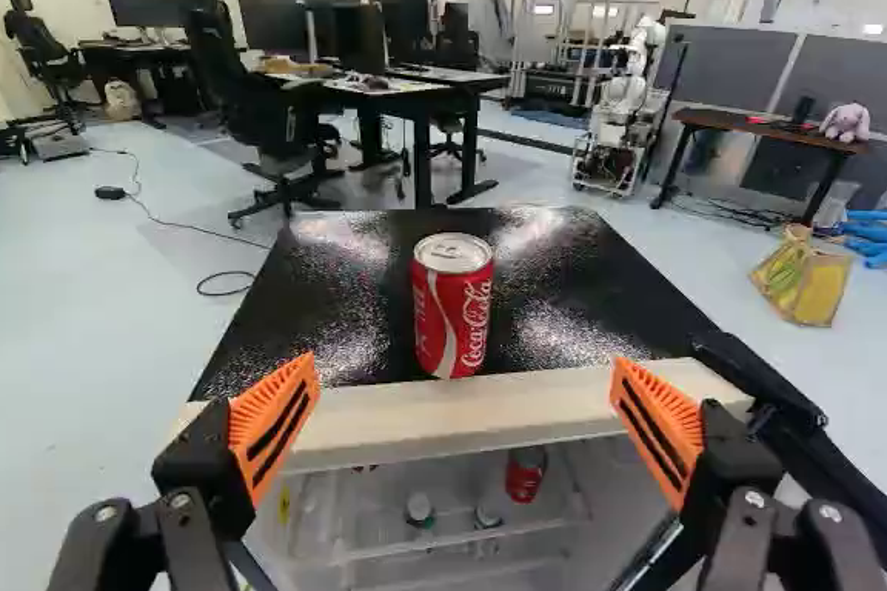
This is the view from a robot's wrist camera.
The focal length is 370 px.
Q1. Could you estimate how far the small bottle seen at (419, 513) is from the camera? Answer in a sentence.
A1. The depth of the small bottle seen at (419, 513) is 60.5 cm.

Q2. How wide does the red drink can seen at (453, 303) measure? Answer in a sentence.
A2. The width across the red drink can seen at (453, 303) works out to 5.6 cm.

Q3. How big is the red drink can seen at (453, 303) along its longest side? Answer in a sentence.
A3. At its longest, the red drink can seen at (453, 303) measures roughly 11.2 cm.

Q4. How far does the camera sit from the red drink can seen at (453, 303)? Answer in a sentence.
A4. The depth of the red drink can seen at (453, 303) is 25.3 cm.

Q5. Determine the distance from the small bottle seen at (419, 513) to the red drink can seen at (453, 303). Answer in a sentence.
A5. distance from the small bottle seen at (419, 513) to the red drink can seen at (453, 303) is roughly 50.8 cm

